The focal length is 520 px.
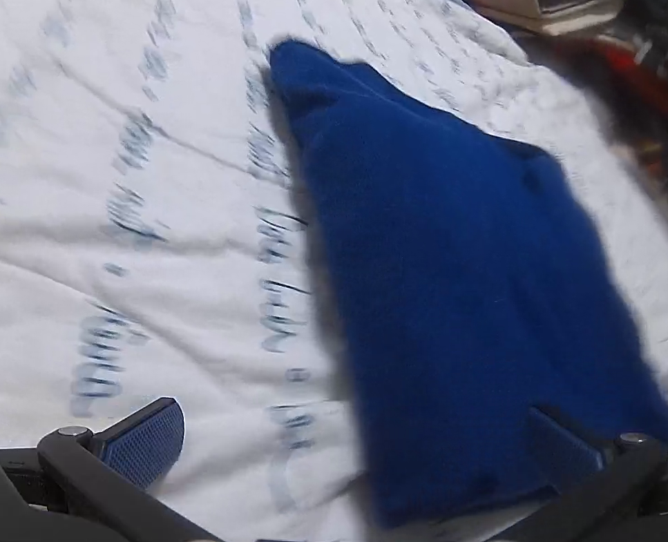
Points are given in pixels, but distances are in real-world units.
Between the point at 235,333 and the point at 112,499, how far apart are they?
119mm

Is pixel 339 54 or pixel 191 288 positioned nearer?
pixel 191 288

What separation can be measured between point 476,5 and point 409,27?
1.366 meters

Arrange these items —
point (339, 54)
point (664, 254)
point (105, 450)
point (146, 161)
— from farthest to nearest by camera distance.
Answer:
point (664, 254) → point (339, 54) → point (146, 161) → point (105, 450)

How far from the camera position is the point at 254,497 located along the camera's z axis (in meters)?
0.152

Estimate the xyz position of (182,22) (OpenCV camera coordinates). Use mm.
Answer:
(-107, -173, 319)

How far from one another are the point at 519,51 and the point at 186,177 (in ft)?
2.444

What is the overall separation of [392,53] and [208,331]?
1.298ft

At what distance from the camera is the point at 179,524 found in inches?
2.61

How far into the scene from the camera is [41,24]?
24.2 centimetres

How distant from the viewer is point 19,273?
0.156 meters

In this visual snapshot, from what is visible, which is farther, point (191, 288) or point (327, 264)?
point (327, 264)

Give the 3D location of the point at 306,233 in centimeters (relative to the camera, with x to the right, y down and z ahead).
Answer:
(-1.3, -1.8, 24.5)

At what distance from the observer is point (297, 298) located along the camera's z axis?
0.215 m

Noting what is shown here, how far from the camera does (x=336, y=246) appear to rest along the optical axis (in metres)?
0.222

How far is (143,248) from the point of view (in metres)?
0.191

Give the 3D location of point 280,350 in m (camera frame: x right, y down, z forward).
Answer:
(-0.020, 0.030, 0.194)

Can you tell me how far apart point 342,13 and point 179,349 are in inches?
17.43

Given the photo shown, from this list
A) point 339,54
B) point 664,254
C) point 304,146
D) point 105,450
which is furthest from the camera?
point 664,254

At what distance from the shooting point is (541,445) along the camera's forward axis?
11.9 centimetres

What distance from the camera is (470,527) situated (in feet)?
0.578

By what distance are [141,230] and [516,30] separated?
1724 millimetres
